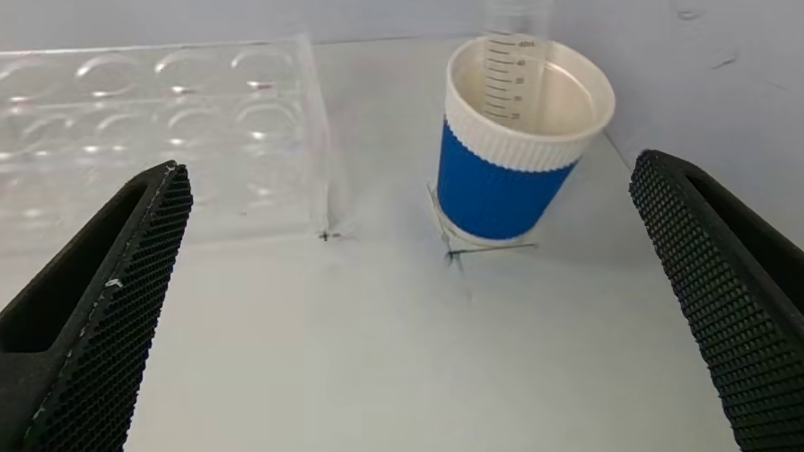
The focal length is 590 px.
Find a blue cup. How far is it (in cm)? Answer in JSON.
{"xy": [519, 137], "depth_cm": 24.5}
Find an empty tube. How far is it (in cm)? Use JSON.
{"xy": [516, 52], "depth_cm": 29.4}
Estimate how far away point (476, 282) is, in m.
0.302
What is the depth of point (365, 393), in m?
0.258
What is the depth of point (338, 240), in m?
0.313
